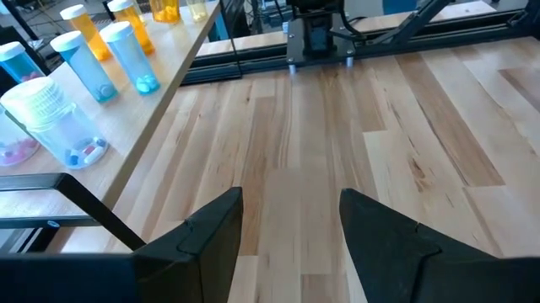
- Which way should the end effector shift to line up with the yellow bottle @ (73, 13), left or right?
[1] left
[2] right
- 1
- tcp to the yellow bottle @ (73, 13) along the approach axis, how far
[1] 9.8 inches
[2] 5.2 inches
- 1
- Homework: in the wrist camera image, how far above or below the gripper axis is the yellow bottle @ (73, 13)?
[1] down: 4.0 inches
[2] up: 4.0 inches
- 2
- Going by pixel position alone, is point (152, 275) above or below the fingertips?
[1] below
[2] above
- 1
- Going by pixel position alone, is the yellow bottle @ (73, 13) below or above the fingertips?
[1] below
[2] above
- 2
